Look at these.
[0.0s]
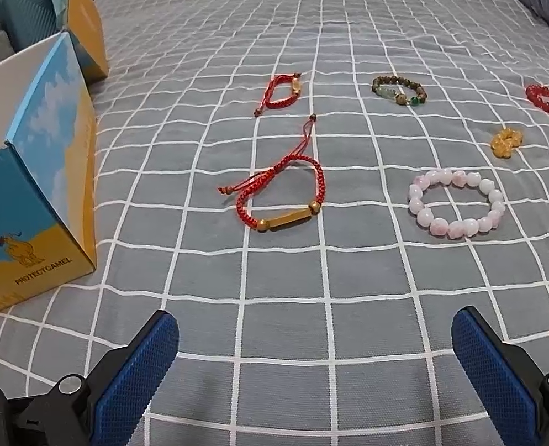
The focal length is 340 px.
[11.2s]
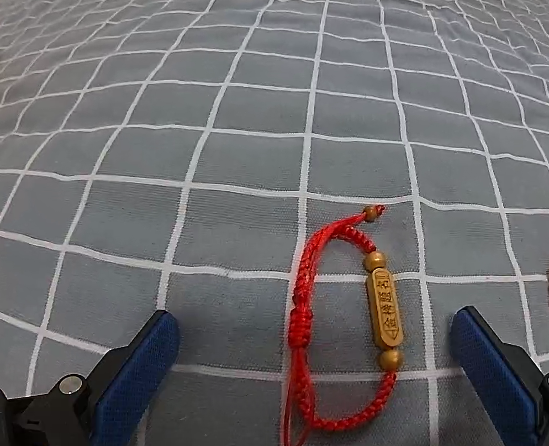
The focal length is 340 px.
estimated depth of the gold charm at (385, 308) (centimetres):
11.1
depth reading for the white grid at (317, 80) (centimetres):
18.7
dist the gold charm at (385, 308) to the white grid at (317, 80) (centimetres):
13.8
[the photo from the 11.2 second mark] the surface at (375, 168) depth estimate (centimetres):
15.0
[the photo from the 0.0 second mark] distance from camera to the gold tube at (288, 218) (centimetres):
22.4
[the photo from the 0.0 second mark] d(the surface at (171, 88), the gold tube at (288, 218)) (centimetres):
26.9
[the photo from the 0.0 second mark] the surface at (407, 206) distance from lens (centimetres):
22.5
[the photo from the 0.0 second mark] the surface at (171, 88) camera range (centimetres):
38.6
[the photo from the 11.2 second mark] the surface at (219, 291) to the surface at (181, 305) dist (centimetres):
1.5
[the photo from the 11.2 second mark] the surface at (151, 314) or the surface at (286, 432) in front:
surface at (286, 432)
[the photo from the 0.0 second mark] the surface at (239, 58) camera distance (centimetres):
43.8
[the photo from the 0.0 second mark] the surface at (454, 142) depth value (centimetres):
26.5
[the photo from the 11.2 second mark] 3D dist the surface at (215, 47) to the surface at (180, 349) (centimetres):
19.0
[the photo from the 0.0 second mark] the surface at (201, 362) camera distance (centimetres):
17.1
